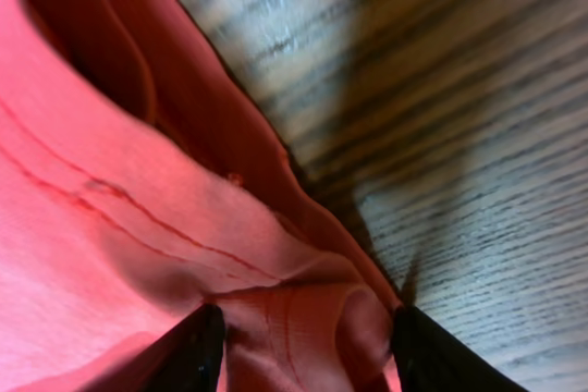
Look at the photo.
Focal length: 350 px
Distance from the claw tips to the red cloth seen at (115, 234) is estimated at 0.05 m.
